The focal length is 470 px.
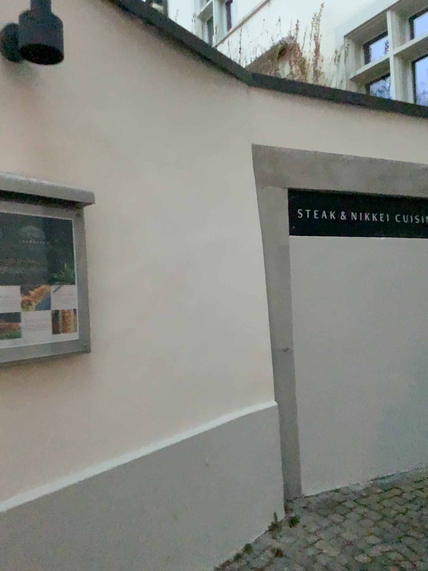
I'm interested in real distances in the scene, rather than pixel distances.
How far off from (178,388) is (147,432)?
245mm

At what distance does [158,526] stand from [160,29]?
7.07 ft

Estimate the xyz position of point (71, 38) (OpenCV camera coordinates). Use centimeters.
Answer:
(-53, -89, 175)

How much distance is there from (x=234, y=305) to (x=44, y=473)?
1.23m

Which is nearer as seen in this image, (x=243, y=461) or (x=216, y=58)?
(x=243, y=461)

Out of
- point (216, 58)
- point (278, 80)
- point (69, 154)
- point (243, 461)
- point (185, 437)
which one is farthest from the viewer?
point (278, 80)

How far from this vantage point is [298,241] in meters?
2.87

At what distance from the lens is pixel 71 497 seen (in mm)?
1587

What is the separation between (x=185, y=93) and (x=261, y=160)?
627 mm

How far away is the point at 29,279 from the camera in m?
1.49

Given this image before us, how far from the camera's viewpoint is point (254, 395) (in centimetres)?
250

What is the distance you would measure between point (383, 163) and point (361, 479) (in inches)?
81.3

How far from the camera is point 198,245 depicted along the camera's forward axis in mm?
2297

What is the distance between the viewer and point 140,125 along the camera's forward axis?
2.05m

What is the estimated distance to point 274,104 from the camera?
2828mm

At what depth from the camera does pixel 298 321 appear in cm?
284

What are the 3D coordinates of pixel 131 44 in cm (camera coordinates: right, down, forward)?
(-35, -101, 204)

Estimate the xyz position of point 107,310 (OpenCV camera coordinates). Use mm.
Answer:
(-405, 117, 1803)

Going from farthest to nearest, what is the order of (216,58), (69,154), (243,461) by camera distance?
1. (216,58)
2. (243,461)
3. (69,154)

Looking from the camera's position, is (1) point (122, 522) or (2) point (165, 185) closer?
(1) point (122, 522)

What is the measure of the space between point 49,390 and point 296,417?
1670 millimetres

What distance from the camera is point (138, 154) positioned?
202 centimetres

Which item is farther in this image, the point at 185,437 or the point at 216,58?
the point at 216,58
